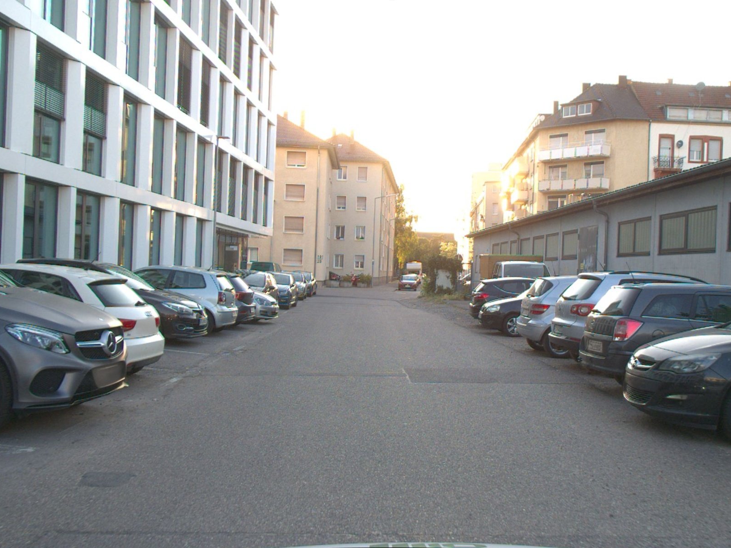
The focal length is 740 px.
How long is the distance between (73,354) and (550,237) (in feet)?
84.4

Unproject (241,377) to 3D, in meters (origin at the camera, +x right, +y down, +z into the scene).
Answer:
(-1.81, 1.45, 10.82)

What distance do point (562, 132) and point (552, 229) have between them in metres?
43.4

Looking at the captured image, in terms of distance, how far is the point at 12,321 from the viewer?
6441 millimetres

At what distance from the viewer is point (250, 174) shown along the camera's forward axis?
42.3m

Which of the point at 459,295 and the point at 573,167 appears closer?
the point at 459,295

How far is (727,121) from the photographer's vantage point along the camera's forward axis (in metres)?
65.9

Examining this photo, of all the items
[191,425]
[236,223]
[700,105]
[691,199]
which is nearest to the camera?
[191,425]

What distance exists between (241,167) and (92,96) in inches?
676

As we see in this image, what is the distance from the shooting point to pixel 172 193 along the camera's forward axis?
2907 cm

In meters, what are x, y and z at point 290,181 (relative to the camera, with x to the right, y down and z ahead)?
(-6.62, -7.79, 65.82)

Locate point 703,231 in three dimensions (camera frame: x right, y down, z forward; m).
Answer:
(8.03, -0.97, 17.25)

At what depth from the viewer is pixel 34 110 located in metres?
18.9

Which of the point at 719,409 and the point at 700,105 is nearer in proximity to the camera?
the point at 719,409

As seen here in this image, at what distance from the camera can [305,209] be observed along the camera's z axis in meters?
65.8

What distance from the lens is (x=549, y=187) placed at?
69664 mm

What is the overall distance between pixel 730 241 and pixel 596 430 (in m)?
10.7

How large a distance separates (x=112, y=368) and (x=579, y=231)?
21723 millimetres

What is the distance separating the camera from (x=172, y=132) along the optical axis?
29.0 meters

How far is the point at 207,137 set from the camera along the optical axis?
3330 cm

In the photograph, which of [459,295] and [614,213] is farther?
[459,295]

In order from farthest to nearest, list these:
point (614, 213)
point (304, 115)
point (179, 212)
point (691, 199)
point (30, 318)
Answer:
1. point (304, 115)
2. point (179, 212)
3. point (614, 213)
4. point (691, 199)
5. point (30, 318)

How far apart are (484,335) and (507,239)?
20.2 m
